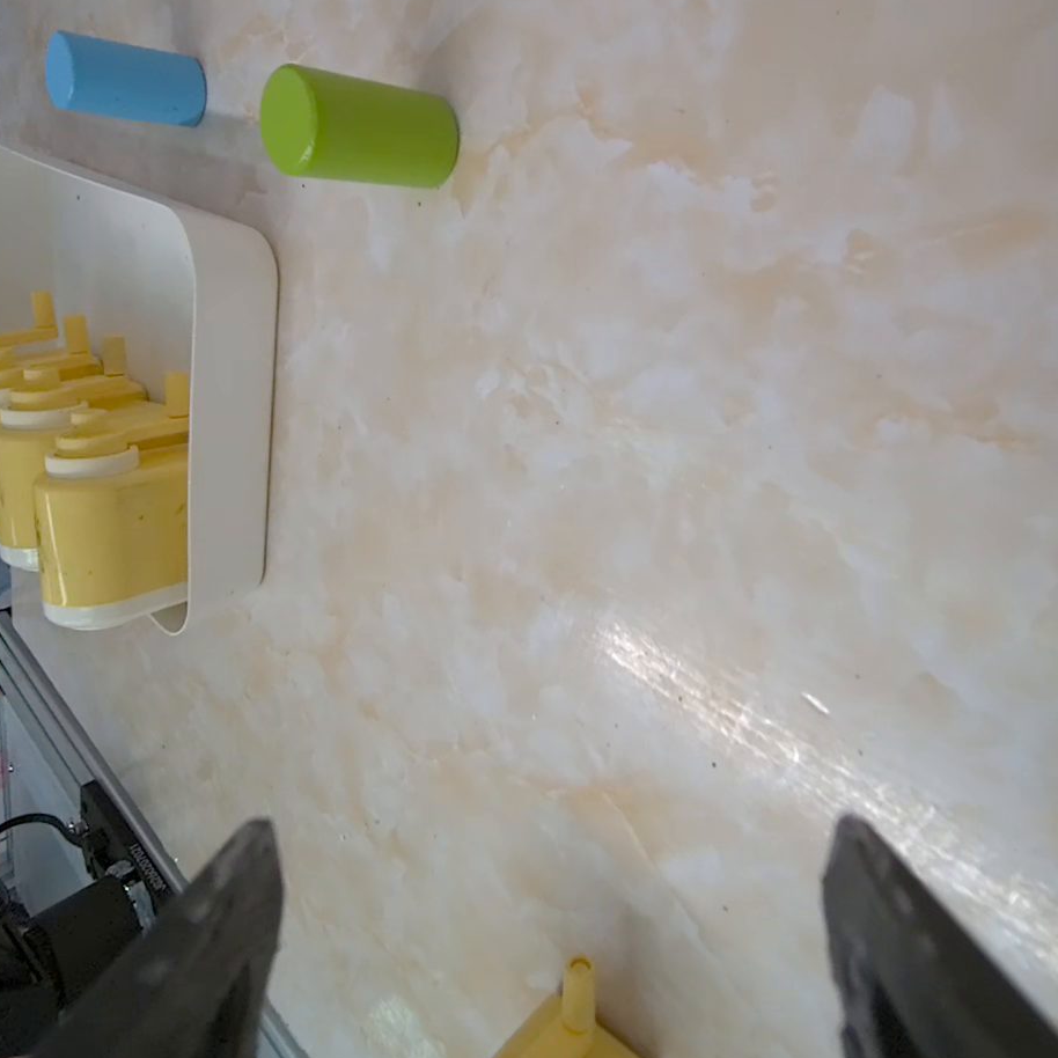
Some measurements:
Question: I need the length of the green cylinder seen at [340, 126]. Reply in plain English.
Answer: The true length of the green cylinder seen at [340, 126], not its pixel size, is 6.2 cm.

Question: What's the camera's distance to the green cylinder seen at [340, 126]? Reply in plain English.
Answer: The camera's distance to the green cylinder seen at [340, 126] comes out to 22.7 cm.

